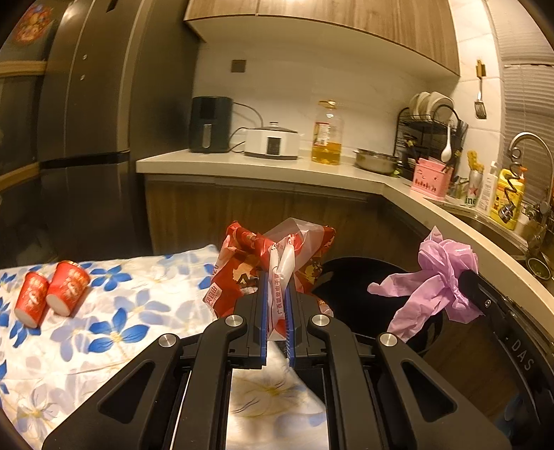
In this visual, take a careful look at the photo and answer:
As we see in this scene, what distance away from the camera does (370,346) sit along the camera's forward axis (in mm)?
68

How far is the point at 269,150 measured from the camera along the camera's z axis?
942 millimetres

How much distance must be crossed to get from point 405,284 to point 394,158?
1077 millimetres

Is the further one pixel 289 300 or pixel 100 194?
pixel 100 194

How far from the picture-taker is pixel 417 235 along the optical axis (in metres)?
0.55

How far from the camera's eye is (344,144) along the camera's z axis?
4.033 ft

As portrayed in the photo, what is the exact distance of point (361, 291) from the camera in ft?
1.29

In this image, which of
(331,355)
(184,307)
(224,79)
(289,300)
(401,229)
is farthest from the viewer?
(224,79)

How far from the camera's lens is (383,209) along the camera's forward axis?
0.78 meters

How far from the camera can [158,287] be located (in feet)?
1.17

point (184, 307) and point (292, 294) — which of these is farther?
point (184, 307)

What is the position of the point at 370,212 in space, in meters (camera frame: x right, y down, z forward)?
(0.373, -0.050, 0.818)

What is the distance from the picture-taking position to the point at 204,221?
83.6 centimetres

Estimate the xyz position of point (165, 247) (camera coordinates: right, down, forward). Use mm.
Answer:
(-499, 99, 887)

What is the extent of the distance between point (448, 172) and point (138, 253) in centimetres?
130.0

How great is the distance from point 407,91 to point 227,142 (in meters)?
1.21

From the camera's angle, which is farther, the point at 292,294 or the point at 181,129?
the point at 181,129

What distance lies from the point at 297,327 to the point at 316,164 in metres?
0.95

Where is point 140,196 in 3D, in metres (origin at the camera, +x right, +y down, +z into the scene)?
(-0.574, -0.121, 0.787)

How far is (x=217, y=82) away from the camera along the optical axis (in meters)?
1.08

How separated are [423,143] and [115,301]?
161.2 centimetres

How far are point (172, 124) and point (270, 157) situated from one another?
55.8 centimetres

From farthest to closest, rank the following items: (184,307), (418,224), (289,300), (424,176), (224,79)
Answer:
(224,79) > (424,176) > (418,224) > (184,307) > (289,300)
